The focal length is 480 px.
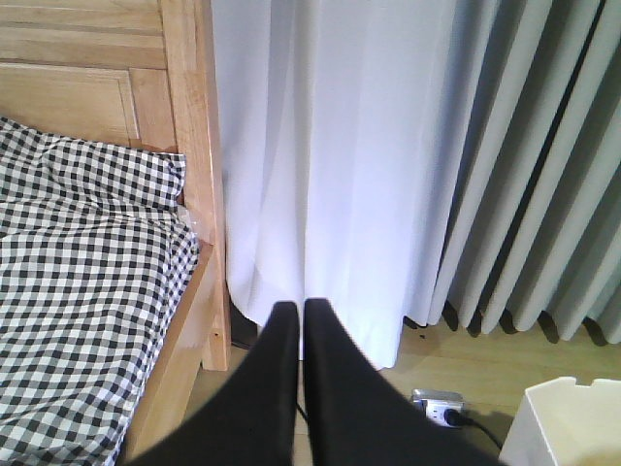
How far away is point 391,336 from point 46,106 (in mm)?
863

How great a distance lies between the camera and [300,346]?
0.331 feet

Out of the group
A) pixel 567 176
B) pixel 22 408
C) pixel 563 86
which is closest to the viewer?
pixel 22 408

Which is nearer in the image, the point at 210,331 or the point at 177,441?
the point at 177,441

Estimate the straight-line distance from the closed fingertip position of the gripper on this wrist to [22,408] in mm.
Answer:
544

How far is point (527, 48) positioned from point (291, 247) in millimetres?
597

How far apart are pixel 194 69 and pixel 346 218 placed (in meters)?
0.426

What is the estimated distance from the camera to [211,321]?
1047mm

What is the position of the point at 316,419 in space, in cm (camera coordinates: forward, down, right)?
(8.1, 3.5, 0.3)

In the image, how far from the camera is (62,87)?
830 millimetres

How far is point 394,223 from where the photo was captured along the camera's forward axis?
100.1cm

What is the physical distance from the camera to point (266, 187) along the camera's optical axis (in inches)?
39.59

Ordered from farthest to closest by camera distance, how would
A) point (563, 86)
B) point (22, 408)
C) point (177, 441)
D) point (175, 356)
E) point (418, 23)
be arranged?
1. point (563, 86)
2. point (418, 23)
3. point (175, 356)
4. point (22, 408)
5. point (177, 441)

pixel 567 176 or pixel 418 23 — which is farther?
pixel 567 176

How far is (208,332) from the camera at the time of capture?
1024 mm

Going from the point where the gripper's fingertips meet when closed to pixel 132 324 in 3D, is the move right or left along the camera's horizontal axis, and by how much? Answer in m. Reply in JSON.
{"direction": "left", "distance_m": 0.227}

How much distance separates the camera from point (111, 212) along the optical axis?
2.678 feet

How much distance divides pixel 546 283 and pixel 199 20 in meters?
1.038

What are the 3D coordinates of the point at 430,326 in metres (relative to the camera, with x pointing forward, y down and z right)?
(1.378, 0.327, 0.371)

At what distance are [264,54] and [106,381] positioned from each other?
617 mm

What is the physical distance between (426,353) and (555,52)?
794mm

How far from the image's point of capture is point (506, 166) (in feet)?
3.571

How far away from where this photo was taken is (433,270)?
3.983 feet

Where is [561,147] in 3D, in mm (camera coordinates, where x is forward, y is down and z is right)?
(994, -134, 535)

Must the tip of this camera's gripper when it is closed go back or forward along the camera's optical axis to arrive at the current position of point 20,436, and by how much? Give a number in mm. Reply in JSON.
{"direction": "forward", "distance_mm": 375}

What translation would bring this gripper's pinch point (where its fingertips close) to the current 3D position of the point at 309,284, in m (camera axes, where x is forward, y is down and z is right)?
(0.914, 0.126, 0.019)

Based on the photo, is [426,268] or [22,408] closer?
[22,408]
